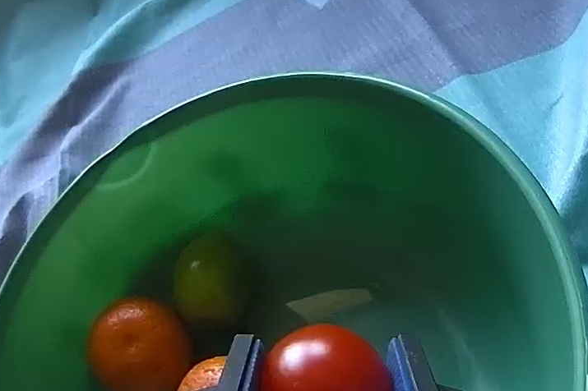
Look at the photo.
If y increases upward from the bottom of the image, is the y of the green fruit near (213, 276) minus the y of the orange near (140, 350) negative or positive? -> positive
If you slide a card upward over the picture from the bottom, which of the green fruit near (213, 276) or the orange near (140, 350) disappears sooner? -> the orange
